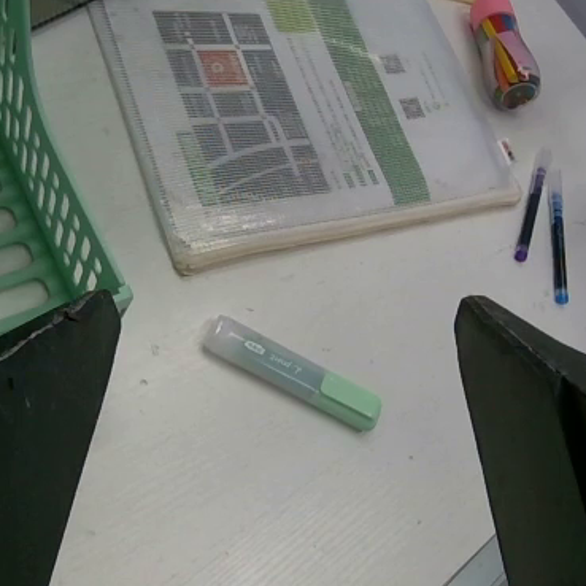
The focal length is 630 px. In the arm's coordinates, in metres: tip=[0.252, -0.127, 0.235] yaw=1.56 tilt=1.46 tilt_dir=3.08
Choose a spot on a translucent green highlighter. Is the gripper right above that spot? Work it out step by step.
Translucent green highlighter: pixel (231, 342)
Going straight down, the gripper lands at: (116, 476)
Offset right in the image ≈ 0.053 m
Offset up in the image ≈ 0.081 m
Image right, in the arm's axes = (cos(yaw), sin(yaw)) = (cos(1.56), sin(1.56)) = (0.011, 1.000)
Image up, in the arm's axes = (-sin(yaw), cos(yaw)) = (-1.000, 0.011)
Move = offset right × image right + offset up × image up = 0.053 × (0.011, 1.000) + 0.081 × (-1.000, 0.011) = (-0.080, 0.054) m
New position = tip + move = (0.252, -0.127) + (-0.080, 0.054) = (0.172, -0.073) m
Length of the move = √((-0.080)² + 0.054²) = 0.097 m
Lined up (within 0.02 m)? 0.097 ≥ 0.02, so no
